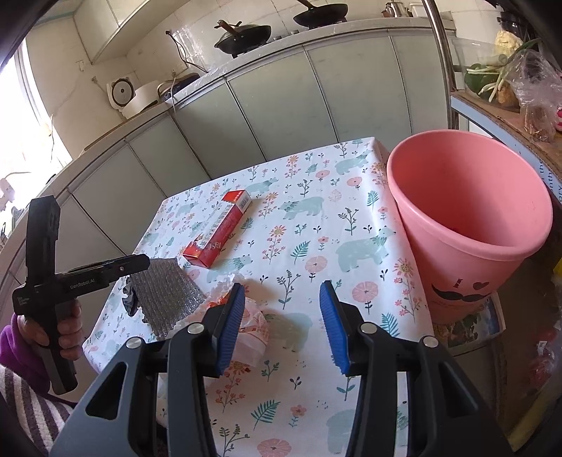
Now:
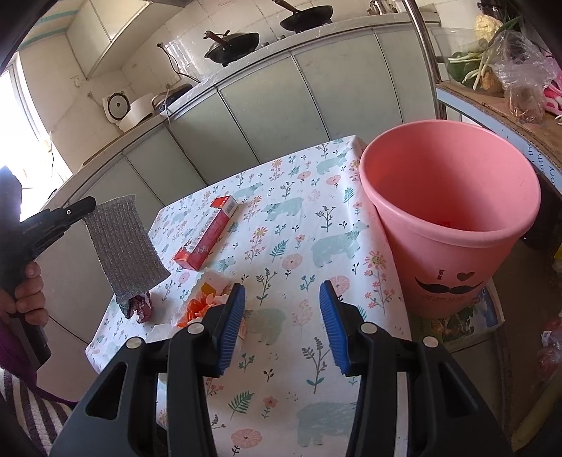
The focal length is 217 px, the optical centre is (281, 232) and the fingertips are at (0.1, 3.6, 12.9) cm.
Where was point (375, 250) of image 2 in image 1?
[403, 257]
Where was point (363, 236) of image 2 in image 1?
[391, 243]
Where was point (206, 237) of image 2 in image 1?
[218, 233]
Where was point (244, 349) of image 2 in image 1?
[267, 356]
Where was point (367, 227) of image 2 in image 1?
[394, 234]
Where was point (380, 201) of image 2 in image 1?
[409, 207]
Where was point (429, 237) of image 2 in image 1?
[454, 246]
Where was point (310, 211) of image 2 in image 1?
[332, 212]
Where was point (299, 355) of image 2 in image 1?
[328, 363]
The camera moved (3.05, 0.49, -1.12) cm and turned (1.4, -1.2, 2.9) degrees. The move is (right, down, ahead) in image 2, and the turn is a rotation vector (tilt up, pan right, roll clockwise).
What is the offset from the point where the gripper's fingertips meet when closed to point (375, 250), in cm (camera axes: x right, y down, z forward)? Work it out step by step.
Same point in image 1: (403, 257)
Lens distortion: too large to triangulate
Estimated depth ≈ 18.0 cm
Right of the camera ≈ 8.4 cm
Down from the camera ≈ 1.7 cm
Offset = (right, down, depth) - fingertips = (8.4, 1.7, 18.0) - (0.1, 3.6, 12.9) = (8.3, -1.9, 5.1) cm
Between the fingers? no
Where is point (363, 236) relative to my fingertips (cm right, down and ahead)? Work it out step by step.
Same point in image 1: (391, 243)
Lens distortion: too large to triangulate
Estimated depth ≈ 19.4 cm
Right of the camera ≈ 7.7 cm
Down from the camera ≈ 0.4 cm
Offset = (right, down, depth) - fingertips = (7.7, 0.4, 19.4) - (0.1, 3.6, 12.9) = (7.6, -3.2, 6.5) cm
Between the fingers? no
